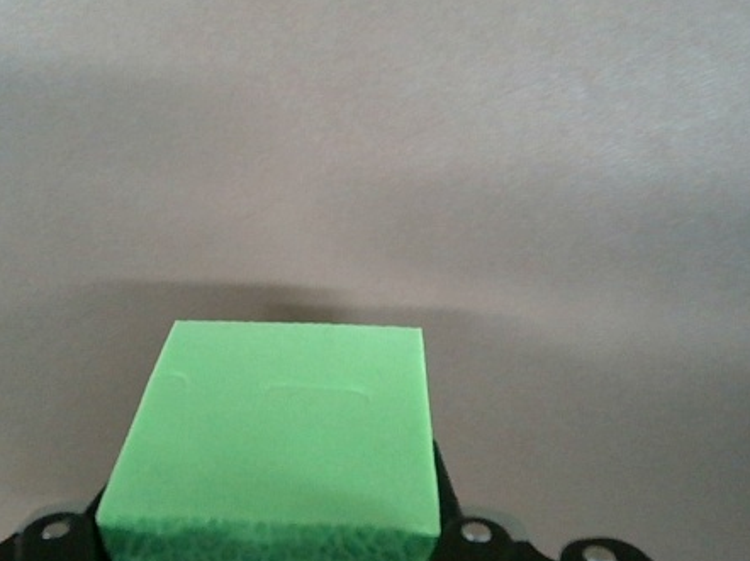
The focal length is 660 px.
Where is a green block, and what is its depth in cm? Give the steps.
Location: (268, 509)
Opposite edges: (109, 481), (435, 481)
Size in pixels = 435 - 109 = 326 px
Real size ≈ 5.8 cm
Distance from the camera = focal length · real size / size in pixels = 660 · 5.8 / 326 = 11.7 cm
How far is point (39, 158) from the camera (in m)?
0.191
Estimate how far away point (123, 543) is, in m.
0.111
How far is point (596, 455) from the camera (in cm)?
21.4
